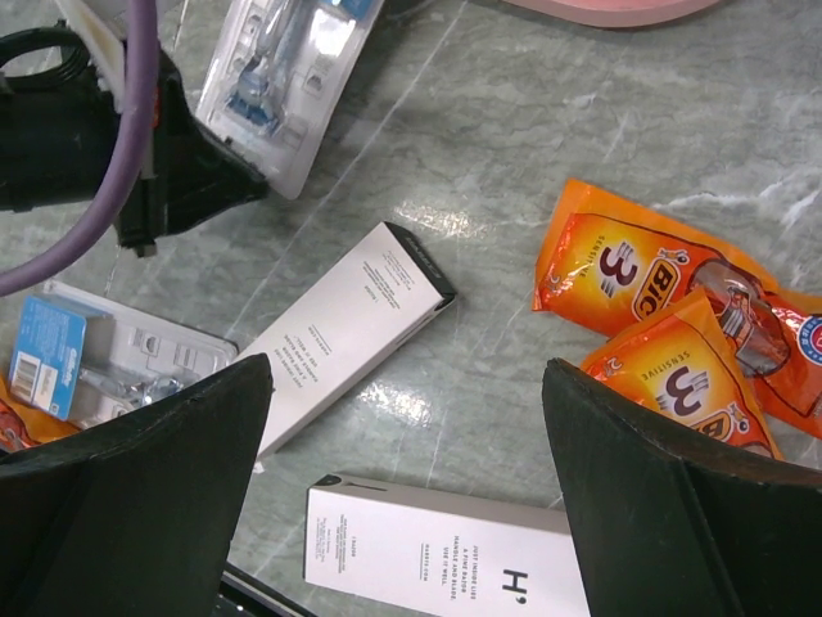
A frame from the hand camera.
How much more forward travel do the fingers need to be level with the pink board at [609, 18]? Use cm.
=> 20.0 cm along the approach axis.
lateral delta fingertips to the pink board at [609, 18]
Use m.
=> Should be 0.102 m to the right.
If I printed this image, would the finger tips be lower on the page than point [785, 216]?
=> Yes.
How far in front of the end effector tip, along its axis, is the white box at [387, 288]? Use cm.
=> Close to 10.4 cm.
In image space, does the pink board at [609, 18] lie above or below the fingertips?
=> In the shot, the pink board at [609, 18] is above the fingertips.
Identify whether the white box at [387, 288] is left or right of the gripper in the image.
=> left
